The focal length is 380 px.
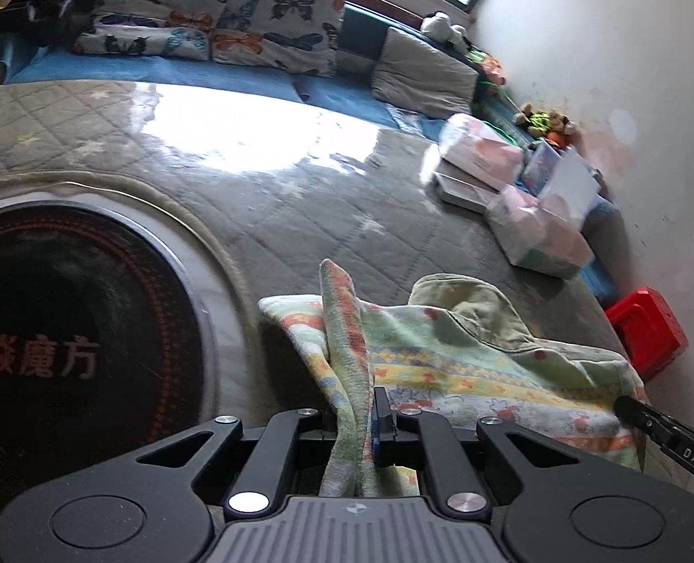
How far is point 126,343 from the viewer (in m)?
0.172

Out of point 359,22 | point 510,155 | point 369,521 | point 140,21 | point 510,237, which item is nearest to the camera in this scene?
point 369,521

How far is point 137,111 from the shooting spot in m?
0.307

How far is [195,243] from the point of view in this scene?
0.232 meters

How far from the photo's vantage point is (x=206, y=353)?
186 millimetres

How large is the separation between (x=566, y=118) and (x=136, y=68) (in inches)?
79.03

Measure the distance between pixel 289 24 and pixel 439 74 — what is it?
0.827 m

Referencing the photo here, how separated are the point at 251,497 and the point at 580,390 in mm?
268

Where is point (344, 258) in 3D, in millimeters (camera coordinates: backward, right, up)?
(-280, -2, 17)

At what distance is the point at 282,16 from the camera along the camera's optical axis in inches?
53.57

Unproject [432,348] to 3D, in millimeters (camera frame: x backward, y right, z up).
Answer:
(-209, 49, -38)

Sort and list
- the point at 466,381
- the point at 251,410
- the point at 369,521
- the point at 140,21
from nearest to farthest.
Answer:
1. the point at 369,521
2. the point at 251,410
3. the point at 466,381
4. the point at 140,21

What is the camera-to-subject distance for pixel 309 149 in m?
0.372

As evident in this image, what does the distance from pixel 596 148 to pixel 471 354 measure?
75.94 inches

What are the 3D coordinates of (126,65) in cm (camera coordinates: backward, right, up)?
(-101.5, -79.9, 79.4)

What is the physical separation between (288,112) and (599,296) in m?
1.381

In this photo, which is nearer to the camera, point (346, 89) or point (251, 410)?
point (251, 410)

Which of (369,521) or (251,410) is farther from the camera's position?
(251,410)

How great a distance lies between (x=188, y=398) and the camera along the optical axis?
169 mm

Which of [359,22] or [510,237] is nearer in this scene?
[510,237]

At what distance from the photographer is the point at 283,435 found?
3.42 inches

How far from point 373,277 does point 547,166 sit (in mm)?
1646

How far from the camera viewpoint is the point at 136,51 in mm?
1086
